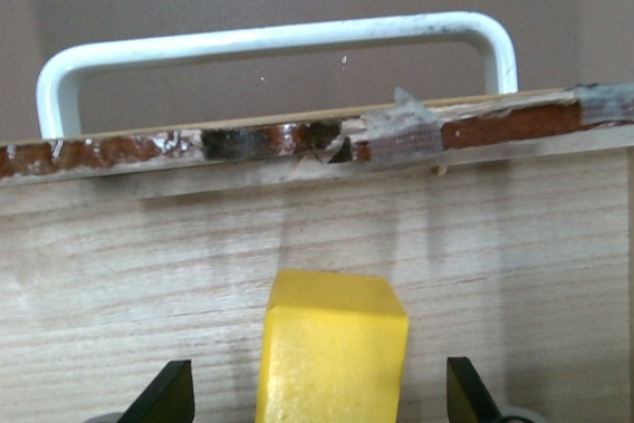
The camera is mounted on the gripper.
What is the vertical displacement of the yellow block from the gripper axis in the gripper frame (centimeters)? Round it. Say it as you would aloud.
Two centimetres up.
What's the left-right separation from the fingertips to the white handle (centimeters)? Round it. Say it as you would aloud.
Eight centimetres left.
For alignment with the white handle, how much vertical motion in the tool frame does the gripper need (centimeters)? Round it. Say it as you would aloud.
Eleven centimetres up.
